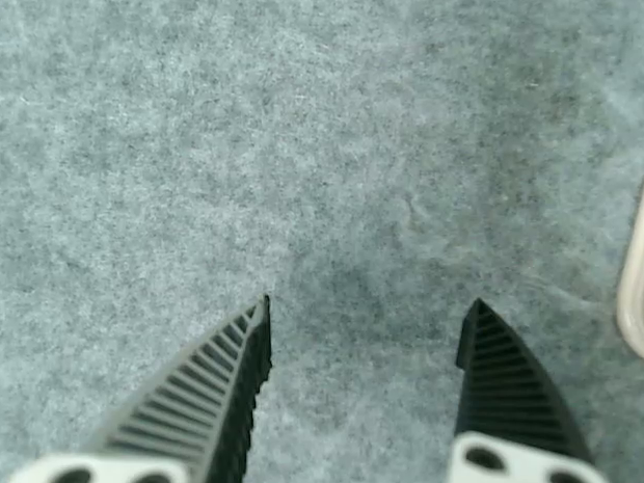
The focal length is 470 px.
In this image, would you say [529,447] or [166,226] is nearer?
[529,447]

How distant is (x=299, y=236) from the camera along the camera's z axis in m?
0.15

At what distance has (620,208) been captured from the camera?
14.5 centimetres

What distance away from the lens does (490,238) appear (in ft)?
0.48

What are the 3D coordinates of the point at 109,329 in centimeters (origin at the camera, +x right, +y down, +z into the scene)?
(-6.7, 2.8, 14.9)

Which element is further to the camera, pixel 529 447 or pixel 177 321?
pixel 177 321

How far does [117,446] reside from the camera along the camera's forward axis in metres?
0.08

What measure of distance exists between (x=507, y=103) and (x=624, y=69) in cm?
3.7

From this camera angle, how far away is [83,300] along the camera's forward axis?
14.9 centimetres

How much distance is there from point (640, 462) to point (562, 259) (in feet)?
0.22

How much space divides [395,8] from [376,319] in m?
0.10

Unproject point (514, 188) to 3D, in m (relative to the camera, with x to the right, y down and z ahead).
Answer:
(0.060, -0.016, 0.146)

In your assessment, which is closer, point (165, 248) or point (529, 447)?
point (529, 447)

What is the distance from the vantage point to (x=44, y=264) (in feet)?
0.49

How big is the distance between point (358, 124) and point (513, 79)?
50 mm

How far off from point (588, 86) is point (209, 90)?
118 mm

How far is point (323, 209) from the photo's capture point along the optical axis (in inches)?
5.79

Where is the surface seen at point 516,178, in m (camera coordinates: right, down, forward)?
(0.060, -0.020, 0.146)

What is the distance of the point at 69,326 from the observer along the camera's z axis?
149mm

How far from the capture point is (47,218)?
0.491ft

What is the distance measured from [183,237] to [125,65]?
0.189 feet
